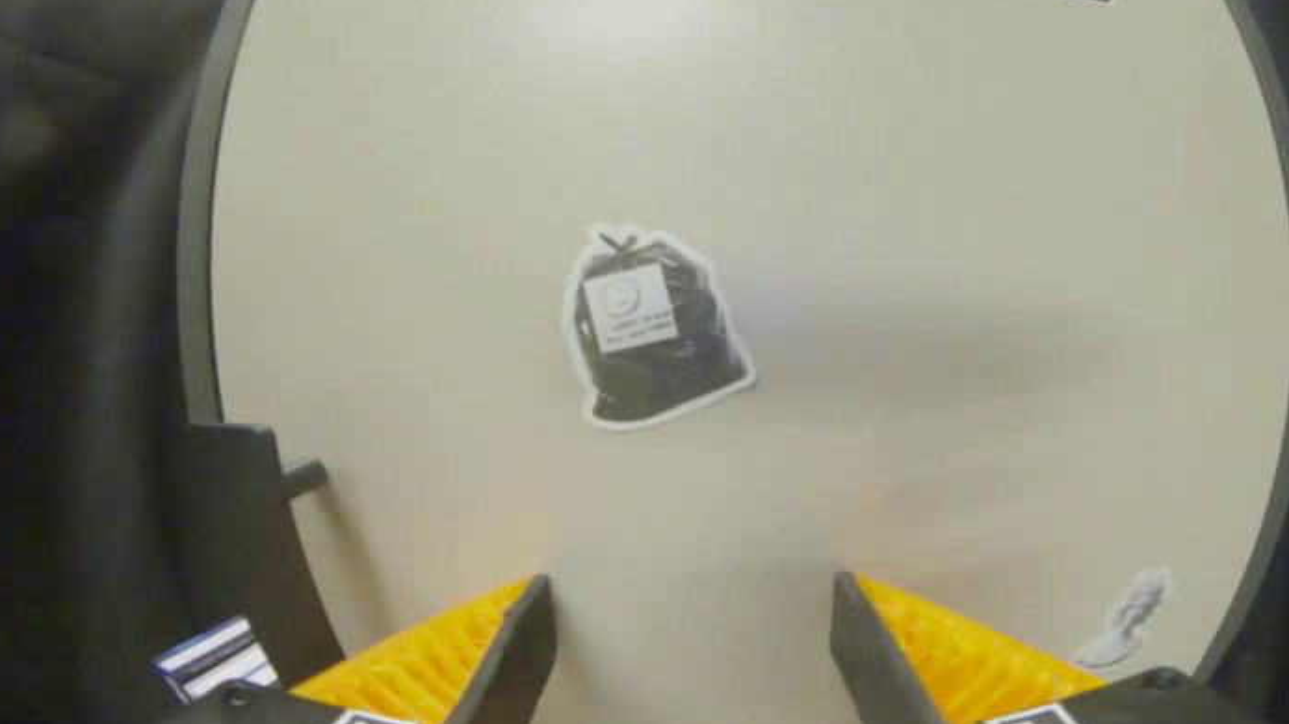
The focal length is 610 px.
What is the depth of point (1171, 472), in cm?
14.9
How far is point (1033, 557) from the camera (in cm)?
15.0
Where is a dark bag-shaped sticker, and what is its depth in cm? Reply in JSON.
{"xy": [660, 353], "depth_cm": 14.5}
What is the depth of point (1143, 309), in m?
0.15
